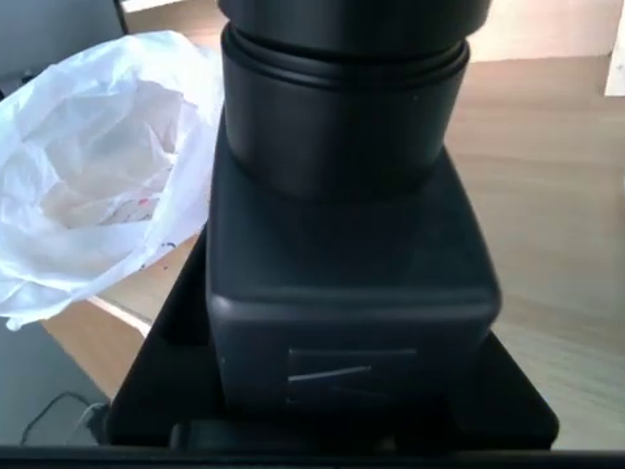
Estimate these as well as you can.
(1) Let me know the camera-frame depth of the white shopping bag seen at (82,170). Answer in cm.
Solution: 50.0 centimetres.
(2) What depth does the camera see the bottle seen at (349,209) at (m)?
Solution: 0.065 metres.
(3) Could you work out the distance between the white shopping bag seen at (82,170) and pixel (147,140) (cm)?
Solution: 9.6 centimetres.
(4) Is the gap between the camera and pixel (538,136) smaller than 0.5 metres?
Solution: Yes.
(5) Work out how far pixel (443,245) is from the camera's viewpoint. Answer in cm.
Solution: 6.2 centimetres.
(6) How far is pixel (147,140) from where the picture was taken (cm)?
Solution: 55.7 centimetres.
